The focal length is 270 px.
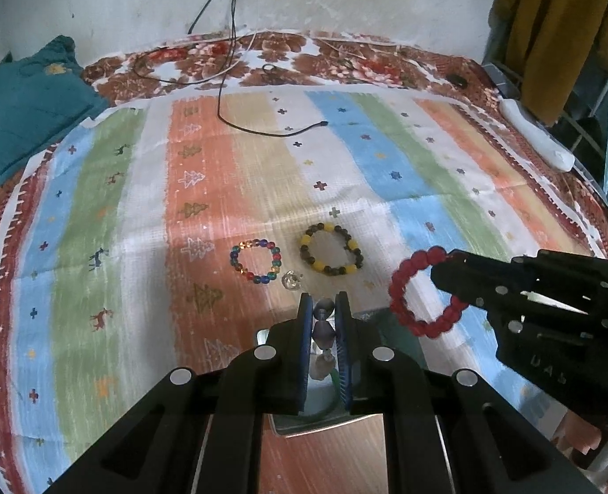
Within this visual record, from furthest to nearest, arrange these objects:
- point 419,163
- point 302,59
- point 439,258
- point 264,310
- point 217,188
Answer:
1. point 302,59
2. point 419,163
3. point 217,188
4. point 264,310
5. point 439,258

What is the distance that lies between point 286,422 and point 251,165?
36.3 centimetres

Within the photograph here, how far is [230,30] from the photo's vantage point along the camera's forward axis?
677mm

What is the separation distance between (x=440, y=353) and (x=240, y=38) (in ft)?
3.20

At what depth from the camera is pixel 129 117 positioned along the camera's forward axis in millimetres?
456

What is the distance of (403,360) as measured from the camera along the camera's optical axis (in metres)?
0.07

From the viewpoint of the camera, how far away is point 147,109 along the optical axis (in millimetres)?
477

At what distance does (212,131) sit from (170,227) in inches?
8.88

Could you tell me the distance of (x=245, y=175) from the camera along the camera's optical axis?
40.2 centimetres

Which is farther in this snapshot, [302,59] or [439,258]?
[302,59]

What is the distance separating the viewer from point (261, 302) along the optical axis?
0.29m

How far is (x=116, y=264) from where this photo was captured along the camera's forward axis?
0.932 ft

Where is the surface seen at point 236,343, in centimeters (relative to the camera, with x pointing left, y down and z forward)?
(7.0, 9.8, 26.0)

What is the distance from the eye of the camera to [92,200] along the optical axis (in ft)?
1.09

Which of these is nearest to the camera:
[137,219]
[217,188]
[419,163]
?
[137,219]

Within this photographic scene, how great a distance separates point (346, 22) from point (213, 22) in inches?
18.86

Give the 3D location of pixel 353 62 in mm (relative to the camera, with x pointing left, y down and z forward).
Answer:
(-152, -597, 726)

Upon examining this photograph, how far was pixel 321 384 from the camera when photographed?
246 mm

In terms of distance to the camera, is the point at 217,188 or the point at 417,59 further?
the point at 417,59

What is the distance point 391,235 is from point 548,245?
1.345 feet

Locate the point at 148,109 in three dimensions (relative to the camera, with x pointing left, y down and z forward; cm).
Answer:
(35.5, -29.9, 47.8)

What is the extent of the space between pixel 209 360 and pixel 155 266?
0.437 ft

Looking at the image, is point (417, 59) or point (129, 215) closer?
point (129, 215)
